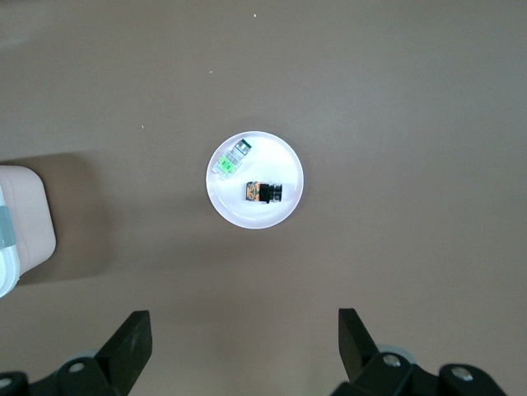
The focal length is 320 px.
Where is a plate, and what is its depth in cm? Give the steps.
Location: (272, 162)
Edge pixels: (206, 180), (303, 180)
Size in the image = 303 − 206 = 97 px
True size ≈ 18.5 cm
Depth = focal length × true size ÷ size in the image = 320 × 18.5 ÷ 97 = 61.0 cm
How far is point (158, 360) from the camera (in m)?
0.683
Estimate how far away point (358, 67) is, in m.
0.582
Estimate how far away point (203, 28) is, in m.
0.583
